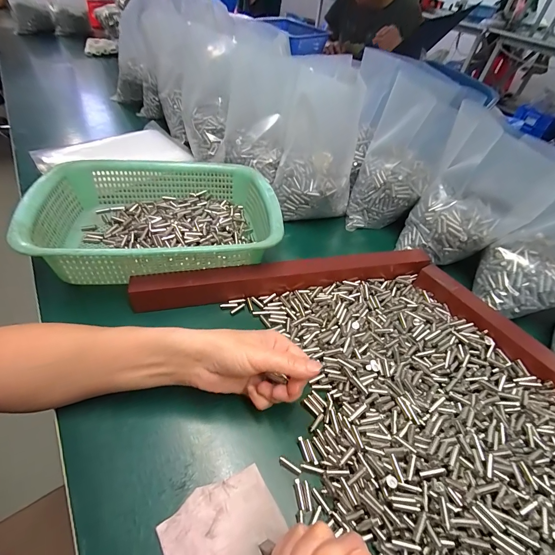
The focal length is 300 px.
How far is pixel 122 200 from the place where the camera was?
0.482m

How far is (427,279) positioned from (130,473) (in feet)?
1.323

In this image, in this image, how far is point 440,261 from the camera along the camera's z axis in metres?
0.463

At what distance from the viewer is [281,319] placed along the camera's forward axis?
37.5 cm

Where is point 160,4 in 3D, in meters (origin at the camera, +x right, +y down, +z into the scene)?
(-0.237, -0.550, 0.611)

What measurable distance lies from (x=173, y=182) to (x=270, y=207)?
181mm

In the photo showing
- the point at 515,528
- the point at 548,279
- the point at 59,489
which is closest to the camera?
the point at 515,528

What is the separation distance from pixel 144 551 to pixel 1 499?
0.987ft

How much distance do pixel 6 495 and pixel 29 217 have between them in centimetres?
34.5

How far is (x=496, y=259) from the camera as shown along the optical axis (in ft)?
1.315

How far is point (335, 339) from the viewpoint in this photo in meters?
0.344

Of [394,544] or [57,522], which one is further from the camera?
[57,522]

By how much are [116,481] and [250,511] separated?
0.111m

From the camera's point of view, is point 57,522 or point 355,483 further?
point 57,522

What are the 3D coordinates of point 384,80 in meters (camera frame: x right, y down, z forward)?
(0.167, -0.308, 0.473)

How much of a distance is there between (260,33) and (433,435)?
2.593ft

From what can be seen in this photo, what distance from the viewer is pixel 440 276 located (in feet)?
1.351

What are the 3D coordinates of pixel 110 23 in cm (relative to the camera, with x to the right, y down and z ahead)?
(-60.6, -92.3, 110.2)

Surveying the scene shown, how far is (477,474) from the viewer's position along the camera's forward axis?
0.249 m

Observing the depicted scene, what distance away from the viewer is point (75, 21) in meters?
1.199

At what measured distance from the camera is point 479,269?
42.6cm

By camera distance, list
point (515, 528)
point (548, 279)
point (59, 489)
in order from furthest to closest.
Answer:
point (59, 489), point (548, 279), point (515, 528)

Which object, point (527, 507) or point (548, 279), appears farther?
point (548, 279)
